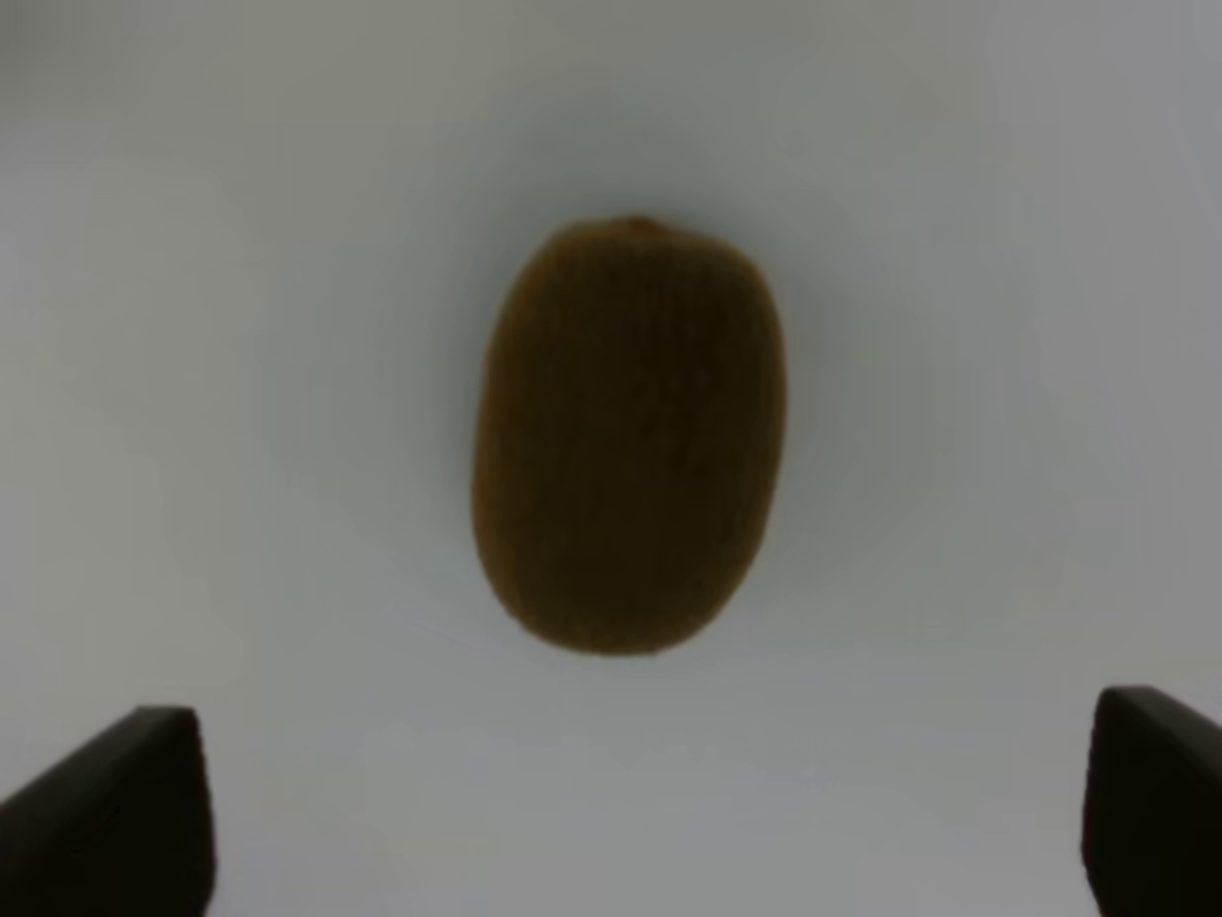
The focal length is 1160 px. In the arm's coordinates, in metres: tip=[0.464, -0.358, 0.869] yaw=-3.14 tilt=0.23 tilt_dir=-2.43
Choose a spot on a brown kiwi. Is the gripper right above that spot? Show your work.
Brown kiwi: at (631, 430)
Going straight down, the gripper lands at: (523, 510)
Offset right in the picture ≈ 0.019 m
Offset up in the picture ≈ 0.015 m
Picture right, in the arm's axes = (cos(yaw), sin(yaw)) = (cos(-3.14), sin(-3.14)) = (-1.000, -0.002)
Picture up, in the arm's axes = (-sin(yaw), cos(yaw)) = (0.002, -1.000)
Move = offset right · picture right + offset up · picture up = 0.019 · (-1.000, -0.002) + 0.015 · (0.002, -1.000) = (-0.019, -0.015) m
Goal = tip + move = (0.464, -0.358) + (-0.019, -0.015) = (0.445, -0.373) m
Distance to move = √((-0.019)² + (-0.015)²) = 0.024 m
Lined up (within 0.02 m)? 0.024 ≥ 0.02, so no
